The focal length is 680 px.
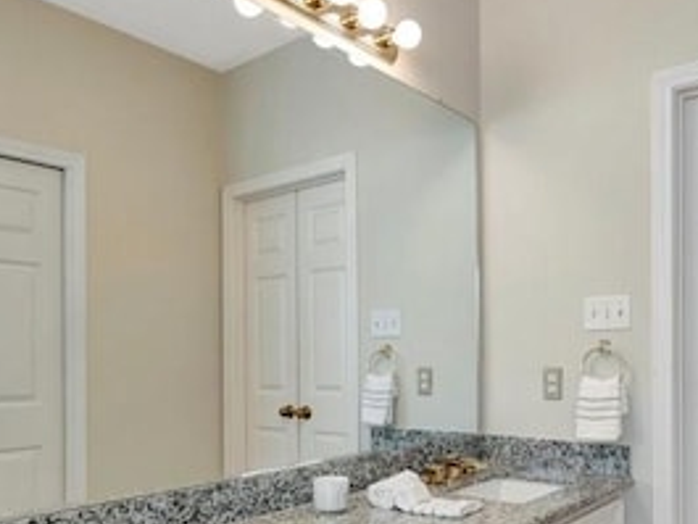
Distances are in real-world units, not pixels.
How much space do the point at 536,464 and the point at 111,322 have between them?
59.9 inches

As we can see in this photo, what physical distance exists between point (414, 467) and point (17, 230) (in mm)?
1357

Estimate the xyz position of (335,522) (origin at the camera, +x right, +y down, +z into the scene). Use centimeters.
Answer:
(-3, 63, 157)

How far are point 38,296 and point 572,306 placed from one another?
64.9 inches

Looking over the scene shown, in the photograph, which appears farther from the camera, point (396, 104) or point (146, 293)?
point (396, 104)

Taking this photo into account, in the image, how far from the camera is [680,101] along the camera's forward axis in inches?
86.2

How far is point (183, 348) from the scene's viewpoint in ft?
5.19

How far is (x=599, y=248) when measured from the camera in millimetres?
2239

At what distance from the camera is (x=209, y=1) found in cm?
171

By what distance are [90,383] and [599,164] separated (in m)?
1.71

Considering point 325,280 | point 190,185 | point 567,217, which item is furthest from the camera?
point 567,217

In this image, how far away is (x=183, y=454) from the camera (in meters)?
1.52

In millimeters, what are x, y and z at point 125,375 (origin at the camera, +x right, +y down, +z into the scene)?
(-475, 250, 1459)

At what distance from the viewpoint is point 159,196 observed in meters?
1.58

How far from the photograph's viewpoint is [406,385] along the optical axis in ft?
7.05

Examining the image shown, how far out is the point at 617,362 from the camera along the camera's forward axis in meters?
2.15

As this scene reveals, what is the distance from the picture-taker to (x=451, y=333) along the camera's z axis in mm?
2346

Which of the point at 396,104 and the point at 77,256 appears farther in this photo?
the point at 396,104

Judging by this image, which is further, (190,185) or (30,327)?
(190,185)

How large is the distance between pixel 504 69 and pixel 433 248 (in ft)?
2.43

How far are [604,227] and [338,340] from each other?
97 cm

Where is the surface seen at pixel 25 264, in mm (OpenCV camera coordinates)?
(-603, 15, 1318)

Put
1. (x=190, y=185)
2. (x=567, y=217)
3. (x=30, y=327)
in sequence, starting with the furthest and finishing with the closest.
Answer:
(x=567, y=217), (x=190, y=185), (x=30, y=327)
